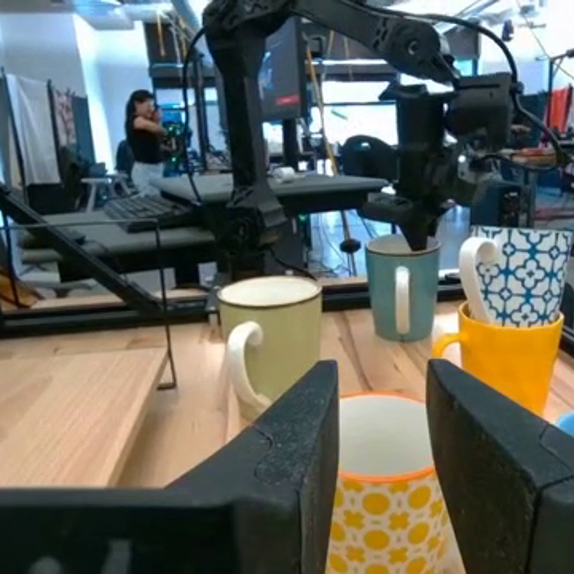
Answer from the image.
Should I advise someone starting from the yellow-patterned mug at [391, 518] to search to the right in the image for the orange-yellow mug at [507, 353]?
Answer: yes
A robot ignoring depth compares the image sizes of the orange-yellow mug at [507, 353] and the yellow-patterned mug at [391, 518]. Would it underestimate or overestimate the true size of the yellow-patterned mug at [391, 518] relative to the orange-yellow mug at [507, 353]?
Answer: overestimate
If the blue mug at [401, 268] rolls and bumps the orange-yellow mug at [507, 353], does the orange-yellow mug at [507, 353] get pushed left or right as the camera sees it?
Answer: right
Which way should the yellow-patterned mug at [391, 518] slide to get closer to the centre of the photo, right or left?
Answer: left
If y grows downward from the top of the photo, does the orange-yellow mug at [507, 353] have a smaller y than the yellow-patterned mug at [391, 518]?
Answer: yes
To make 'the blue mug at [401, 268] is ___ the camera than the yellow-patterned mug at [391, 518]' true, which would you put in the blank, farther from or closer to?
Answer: farther from
